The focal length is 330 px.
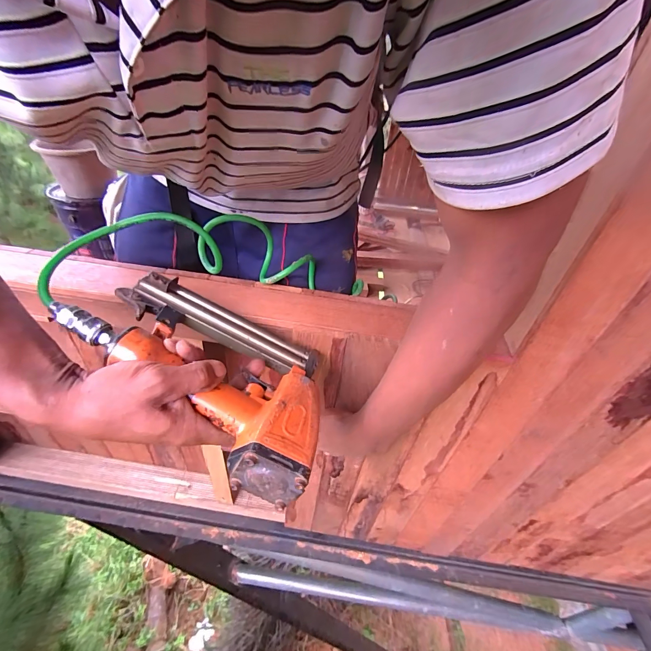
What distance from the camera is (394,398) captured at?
0.315 m

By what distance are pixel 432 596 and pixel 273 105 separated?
54.66 inches

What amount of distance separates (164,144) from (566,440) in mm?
579

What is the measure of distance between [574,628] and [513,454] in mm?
1174

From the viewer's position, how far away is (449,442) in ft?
1.621

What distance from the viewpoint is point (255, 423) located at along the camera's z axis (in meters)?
0.275

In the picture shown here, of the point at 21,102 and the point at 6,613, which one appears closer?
the point at 21,102

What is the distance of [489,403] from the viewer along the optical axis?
0.431 meters

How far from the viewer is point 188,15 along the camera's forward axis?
0.163 m

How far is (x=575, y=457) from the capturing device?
0.477 meters

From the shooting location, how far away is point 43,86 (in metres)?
0.176

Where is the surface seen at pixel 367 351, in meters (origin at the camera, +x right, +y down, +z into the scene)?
(0.050, 0.031, 0.398)

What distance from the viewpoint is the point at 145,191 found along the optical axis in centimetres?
46.6

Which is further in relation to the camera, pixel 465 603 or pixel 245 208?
pixel 465 603

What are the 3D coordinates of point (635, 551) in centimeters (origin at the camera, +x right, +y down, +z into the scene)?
(61.5, 44.8, 65.0)

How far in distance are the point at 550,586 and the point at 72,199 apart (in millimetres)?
1997

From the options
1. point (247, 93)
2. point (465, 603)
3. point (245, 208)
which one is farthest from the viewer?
point (465, 603)

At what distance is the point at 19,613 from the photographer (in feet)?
4.910

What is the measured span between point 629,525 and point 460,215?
724mm

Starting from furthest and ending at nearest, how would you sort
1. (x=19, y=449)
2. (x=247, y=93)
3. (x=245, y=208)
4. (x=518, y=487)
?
(x=19, y=449)
(x=518, y=487)
(x=245, y=208)
(x=247, y=93)

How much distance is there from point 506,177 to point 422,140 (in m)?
0.050

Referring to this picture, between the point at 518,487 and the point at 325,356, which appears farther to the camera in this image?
the point at 518,487

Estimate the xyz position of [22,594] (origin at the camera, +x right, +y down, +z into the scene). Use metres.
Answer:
(-1.427, 1.268, 1.546)
